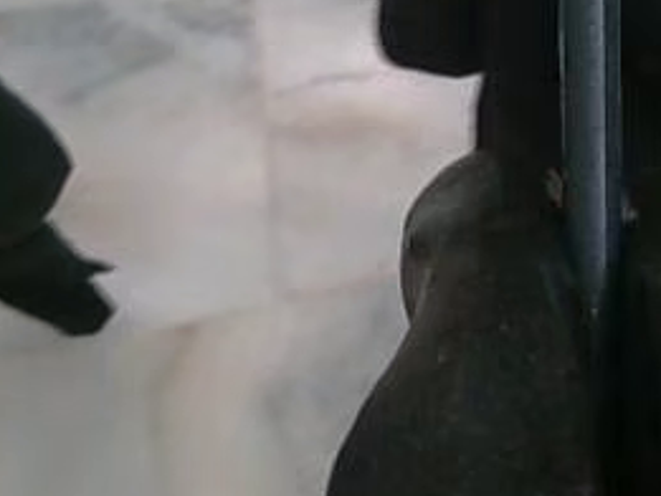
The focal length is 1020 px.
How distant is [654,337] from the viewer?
2.49 inches

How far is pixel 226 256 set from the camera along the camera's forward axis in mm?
899

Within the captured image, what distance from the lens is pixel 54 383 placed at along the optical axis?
0.90 metres

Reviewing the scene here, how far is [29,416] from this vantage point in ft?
2.94

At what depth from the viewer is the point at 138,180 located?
94.2 cm

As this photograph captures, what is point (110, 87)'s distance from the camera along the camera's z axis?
3.222 feet

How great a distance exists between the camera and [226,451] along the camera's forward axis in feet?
2.77

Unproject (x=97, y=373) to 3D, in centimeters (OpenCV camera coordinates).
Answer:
(-18.9, 10.3, 89.4)

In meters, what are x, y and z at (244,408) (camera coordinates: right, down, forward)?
(-0.066, 0.130, 0.853)

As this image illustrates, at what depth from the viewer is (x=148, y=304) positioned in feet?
2.96

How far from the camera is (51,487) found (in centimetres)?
87.3

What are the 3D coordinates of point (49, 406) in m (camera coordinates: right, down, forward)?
(-0.227, 0.130, 0.896)
